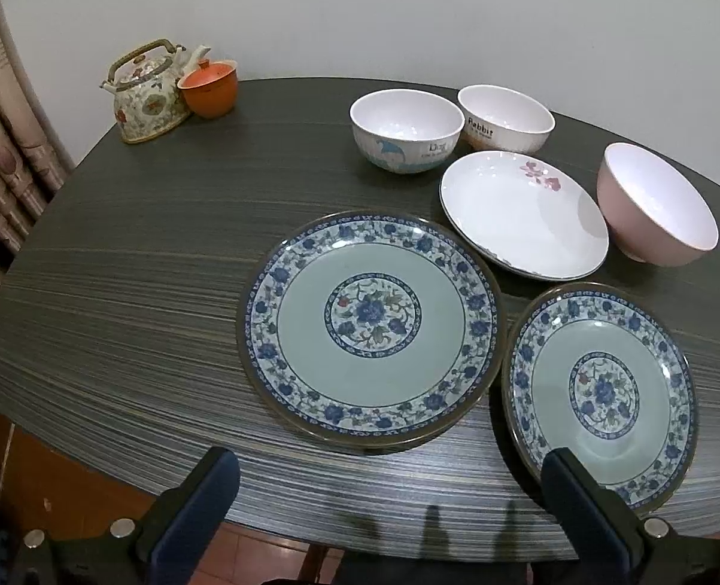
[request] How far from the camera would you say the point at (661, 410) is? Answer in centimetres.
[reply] approximately 21.6 centimetres
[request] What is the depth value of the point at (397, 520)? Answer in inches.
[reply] approximately 7.7 inches
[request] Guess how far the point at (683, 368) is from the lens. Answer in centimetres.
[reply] approximately 22.1 centimetres
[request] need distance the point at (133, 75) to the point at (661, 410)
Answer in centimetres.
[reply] approximately 73.8 centimetres
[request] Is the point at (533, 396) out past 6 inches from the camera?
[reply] yep
